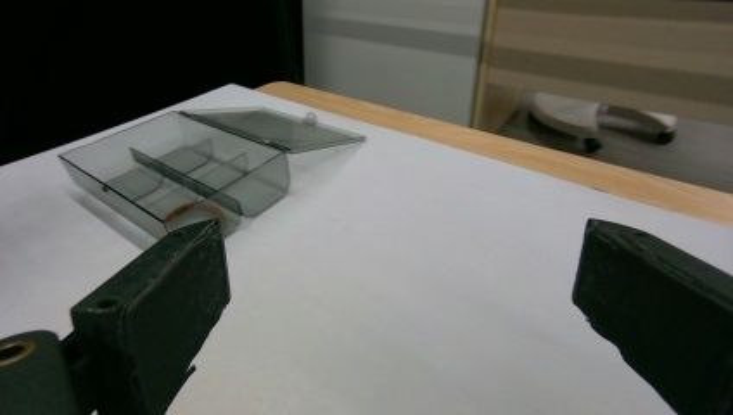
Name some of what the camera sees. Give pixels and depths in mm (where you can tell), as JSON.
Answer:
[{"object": "box", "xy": [199, 163], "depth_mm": 402}, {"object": "band", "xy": [194, 213]}]

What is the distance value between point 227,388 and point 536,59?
1.364m

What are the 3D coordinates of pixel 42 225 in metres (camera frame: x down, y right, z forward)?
(0.017, -0.291, 0.336)

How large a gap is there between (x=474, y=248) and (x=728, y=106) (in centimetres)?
121.3

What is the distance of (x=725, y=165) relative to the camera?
4.775 ft

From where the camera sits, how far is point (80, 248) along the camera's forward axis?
309mm

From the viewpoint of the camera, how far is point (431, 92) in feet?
4.984

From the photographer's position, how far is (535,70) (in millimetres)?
1270

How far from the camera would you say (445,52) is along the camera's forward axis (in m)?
1.404

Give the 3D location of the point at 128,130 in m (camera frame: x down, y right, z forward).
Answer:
(-0.080, -0.246, 0.388)

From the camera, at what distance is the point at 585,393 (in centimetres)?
19.8

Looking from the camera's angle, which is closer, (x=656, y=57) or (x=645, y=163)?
(x=656, y=57)

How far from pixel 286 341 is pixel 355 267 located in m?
0.074

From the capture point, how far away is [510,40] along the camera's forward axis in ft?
4.154

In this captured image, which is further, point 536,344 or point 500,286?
point 500,286

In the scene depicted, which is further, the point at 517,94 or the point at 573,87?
the point at 517,94

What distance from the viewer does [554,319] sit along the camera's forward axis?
23.6 centimetres

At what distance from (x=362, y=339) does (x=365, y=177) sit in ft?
0.606
